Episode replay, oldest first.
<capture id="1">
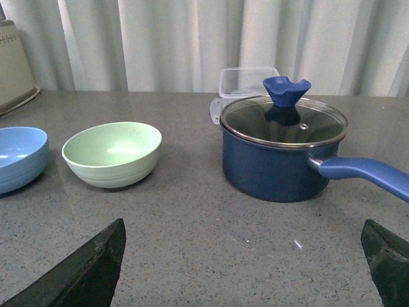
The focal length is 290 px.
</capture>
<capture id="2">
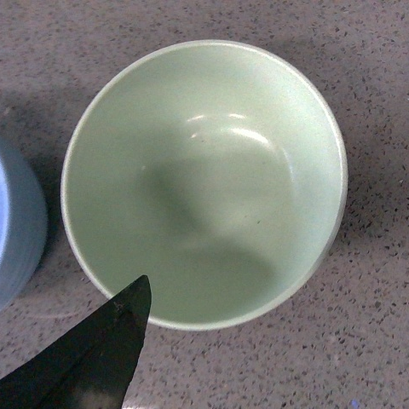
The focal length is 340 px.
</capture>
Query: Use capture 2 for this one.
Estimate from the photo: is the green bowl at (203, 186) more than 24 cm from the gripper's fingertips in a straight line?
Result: No
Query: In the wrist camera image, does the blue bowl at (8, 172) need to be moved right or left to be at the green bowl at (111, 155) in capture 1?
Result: Right
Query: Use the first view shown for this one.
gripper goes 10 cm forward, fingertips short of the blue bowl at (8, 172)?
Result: Yes
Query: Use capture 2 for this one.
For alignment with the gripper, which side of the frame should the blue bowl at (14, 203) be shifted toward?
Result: Right
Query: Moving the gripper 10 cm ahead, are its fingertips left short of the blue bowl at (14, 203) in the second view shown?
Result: No
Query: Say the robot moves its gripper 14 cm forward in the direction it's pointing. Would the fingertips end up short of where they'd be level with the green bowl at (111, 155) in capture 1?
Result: Yes
